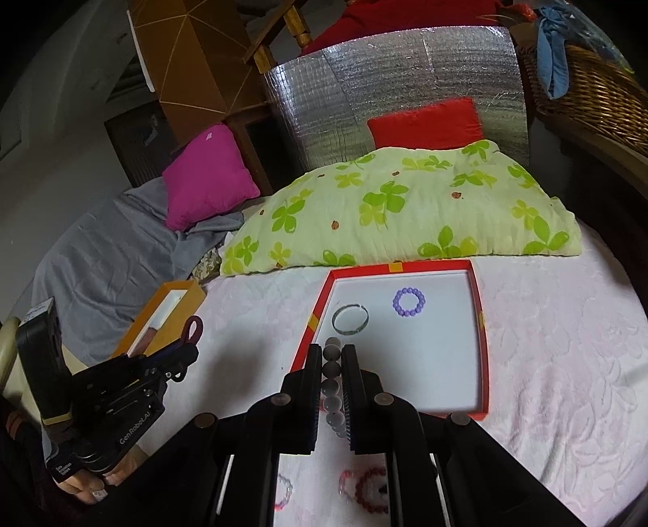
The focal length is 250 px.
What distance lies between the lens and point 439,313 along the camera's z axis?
35.7 cm

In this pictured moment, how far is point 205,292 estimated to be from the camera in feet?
2.21

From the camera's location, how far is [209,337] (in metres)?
0.50

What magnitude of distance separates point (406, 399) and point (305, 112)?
1.05m

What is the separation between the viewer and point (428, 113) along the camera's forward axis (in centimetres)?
66.3

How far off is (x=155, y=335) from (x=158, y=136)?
14.415 feet

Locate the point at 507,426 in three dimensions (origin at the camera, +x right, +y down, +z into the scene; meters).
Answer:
(0.215, 0.167, 0.205)

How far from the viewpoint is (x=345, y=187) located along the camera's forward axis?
21.01 inches

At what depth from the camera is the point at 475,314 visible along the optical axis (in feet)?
1.08

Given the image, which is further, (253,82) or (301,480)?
(253,82)

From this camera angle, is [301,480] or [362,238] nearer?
[301,480]

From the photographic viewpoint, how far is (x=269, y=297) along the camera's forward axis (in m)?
0.54

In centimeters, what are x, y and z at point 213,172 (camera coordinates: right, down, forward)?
(-41.0, -40.4, 75.5)

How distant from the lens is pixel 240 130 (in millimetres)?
798

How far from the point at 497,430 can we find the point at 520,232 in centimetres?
34.3

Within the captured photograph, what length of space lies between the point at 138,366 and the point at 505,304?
0.48 metres

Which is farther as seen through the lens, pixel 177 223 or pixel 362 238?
pixel 177 223

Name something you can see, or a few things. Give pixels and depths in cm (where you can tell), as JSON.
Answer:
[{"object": "grey bead bracelet", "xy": [331, 371]}, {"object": "tray", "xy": [478, 326], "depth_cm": 30.9}, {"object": "pink-white bracelet", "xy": [284, 493]}, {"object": "red bead bracelet", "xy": [375, 491]}, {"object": "silver bangle", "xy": [350, 319]}, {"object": "purple bead bracelet", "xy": [409, 302]}]
